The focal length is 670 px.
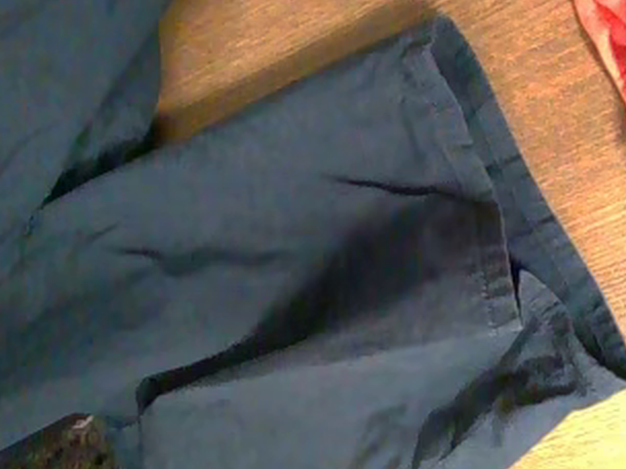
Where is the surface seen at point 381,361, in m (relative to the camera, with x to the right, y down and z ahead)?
(0.035, 0.063, 0.332)

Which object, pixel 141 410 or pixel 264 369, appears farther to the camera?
pixel 141 410

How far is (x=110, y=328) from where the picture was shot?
38.5cm

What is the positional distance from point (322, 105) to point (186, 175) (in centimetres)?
8.1

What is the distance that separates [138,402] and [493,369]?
19.2 centimetres

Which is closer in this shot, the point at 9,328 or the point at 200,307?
the point at 200,307

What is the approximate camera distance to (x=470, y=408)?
33.0 centimetres

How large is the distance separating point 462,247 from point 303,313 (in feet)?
0.29

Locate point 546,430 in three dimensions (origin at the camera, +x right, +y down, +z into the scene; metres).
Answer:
(0.115, 0.097, 0.318)

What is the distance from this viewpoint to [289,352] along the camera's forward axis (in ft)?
1.13

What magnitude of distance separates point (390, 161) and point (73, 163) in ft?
0.58

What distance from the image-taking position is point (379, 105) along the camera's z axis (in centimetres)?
33.6

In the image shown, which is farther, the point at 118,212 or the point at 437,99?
the point at 118,212

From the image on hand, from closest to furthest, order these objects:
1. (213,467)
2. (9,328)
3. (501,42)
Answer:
1. (501,42)
2. (213,467)
3. (9,328)

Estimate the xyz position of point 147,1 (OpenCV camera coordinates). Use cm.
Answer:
(-8.8, -12.7, 37.5)

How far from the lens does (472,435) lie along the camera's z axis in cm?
32.6

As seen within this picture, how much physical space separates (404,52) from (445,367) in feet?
0.52

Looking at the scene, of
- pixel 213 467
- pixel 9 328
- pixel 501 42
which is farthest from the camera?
pixel 9 328

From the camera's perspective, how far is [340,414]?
0.34 meters

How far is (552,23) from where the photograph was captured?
1.023 feet

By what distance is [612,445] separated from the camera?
320 millimetres

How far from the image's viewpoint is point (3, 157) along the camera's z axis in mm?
392

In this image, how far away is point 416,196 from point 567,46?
106 mm
